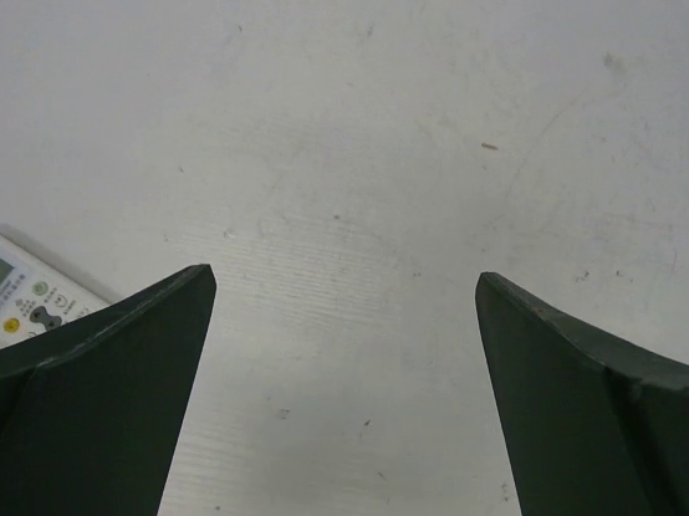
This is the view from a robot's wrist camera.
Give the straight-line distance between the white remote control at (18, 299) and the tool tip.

0.236 meters

